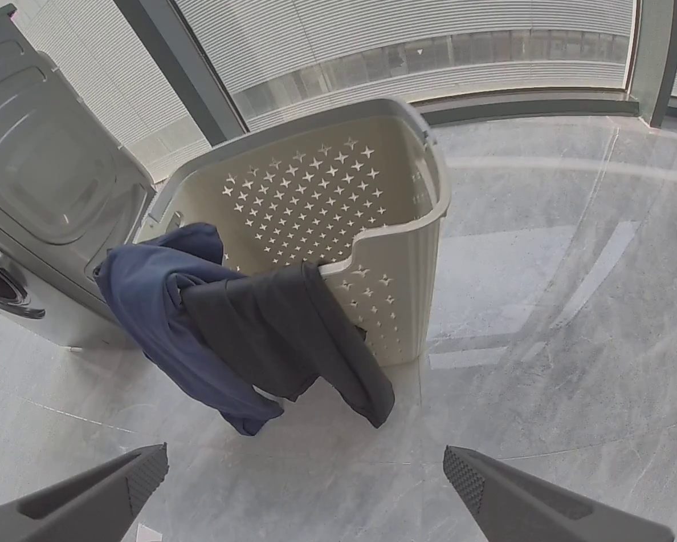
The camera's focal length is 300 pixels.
How much distance separates the camera from point (115, 387)? In cm, please. Answer: 63.8 centimetres
How much distance separates the camera from point (315, 53)? In cm, please. Answer: 81.4 centimetres
How much distance separates the camera from point (381, 146)? In cm, please. Answer: 42.0 centimetres
How much distance separates the camera from point (223, 419)? In cm, please. Answer: 52.5 centimetres
How much distance separates the camera from point (376, 66)? In cm, please. Answer: 85.5 centimetres
